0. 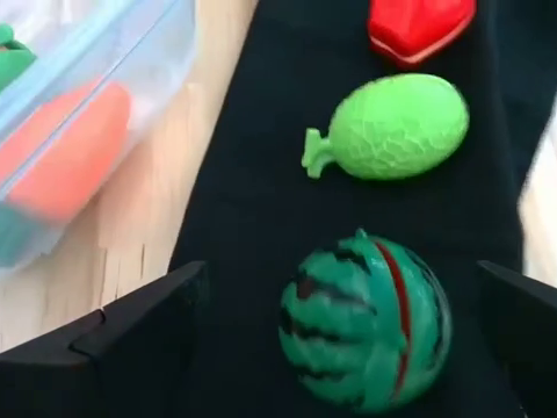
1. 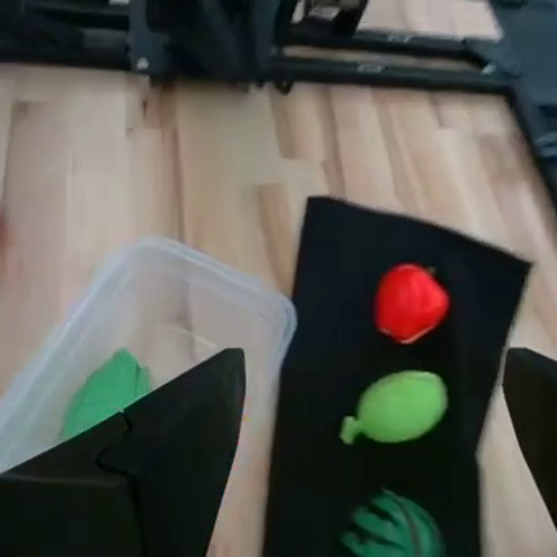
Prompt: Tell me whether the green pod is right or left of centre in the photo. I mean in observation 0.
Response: Right.

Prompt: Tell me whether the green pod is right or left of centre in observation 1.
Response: Right.

